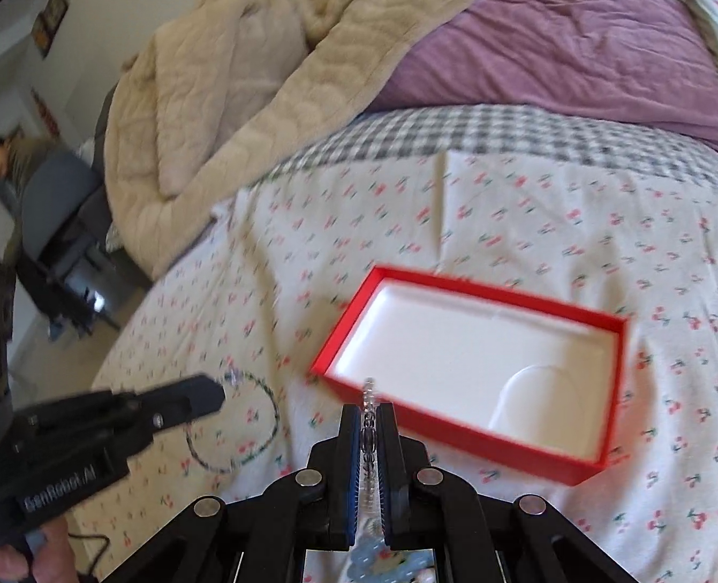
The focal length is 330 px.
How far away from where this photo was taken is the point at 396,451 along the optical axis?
0.279 ft

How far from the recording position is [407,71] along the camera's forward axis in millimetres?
470

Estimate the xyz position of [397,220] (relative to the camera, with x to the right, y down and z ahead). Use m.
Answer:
(0.039, -0.075, 0.339)

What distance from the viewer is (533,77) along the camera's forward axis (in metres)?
0.394

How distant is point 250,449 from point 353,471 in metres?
0.186

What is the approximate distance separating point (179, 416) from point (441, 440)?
146 mm

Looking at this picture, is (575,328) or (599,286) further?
(599,286)

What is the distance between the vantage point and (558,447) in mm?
137

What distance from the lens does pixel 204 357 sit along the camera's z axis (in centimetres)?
31.9

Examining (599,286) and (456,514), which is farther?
(599,286)

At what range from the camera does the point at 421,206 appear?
330mm

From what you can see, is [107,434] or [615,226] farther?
[615,226]

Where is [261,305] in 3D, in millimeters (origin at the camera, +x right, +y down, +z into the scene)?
(-101, 14, 331)

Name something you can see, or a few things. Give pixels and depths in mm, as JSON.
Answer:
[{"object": "red box", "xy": [475, 360], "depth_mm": 190}]

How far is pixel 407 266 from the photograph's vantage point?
299 millimetres

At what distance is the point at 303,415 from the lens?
0.235 meters

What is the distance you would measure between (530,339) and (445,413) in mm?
70

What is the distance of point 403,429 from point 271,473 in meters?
0.104
